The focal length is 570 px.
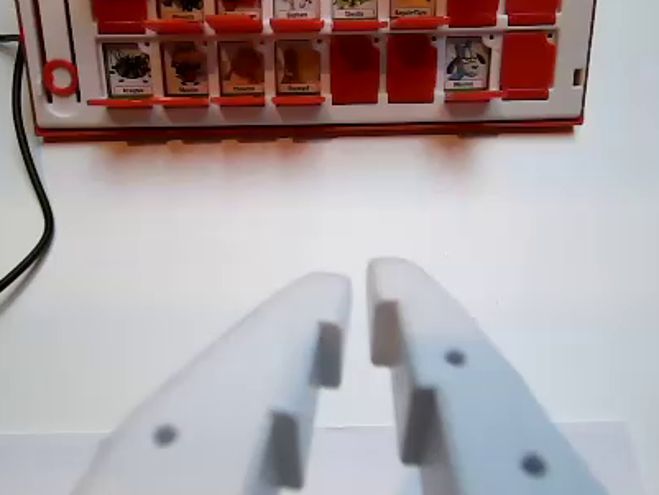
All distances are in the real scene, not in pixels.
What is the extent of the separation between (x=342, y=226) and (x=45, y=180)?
0.541ft

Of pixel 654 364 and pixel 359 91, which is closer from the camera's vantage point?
pixel 654 364

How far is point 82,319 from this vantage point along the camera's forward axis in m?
0.27

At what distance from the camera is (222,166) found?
0.31 meters

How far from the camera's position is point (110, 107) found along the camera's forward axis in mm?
311

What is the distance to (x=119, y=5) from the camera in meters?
0.29

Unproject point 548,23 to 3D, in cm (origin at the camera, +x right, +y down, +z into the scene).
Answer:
(11.7, -12.0, 30.6)

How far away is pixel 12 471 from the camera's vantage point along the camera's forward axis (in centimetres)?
23.5

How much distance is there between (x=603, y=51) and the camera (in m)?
0.36

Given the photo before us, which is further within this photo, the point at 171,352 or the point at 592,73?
the point at 592,73

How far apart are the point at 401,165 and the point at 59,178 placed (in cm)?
18.9

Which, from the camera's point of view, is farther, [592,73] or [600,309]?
[592,73]

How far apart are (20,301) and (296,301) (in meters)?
0.23

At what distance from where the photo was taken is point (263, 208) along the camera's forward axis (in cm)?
30.1

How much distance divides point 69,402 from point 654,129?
34.1 cm

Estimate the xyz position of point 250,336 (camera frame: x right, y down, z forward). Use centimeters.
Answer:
(-1.2, 1.3, 8.6)

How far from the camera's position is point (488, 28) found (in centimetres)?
30.6
